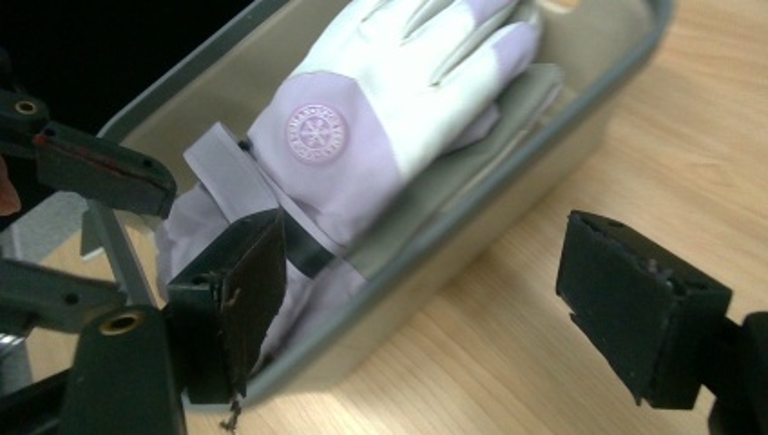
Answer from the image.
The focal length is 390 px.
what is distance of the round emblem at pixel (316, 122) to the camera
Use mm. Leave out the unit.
192
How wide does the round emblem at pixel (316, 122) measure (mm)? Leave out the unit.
29
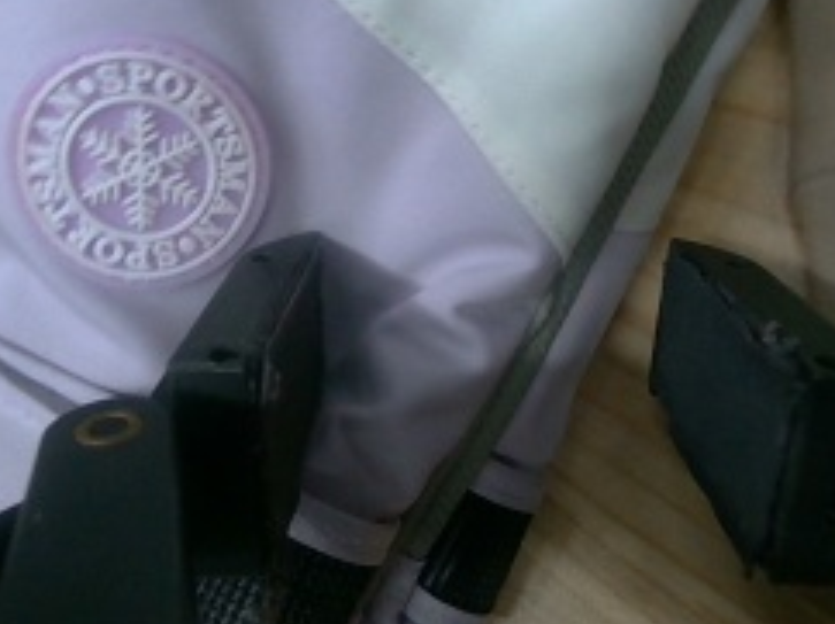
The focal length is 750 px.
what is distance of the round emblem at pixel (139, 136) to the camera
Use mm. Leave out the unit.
94
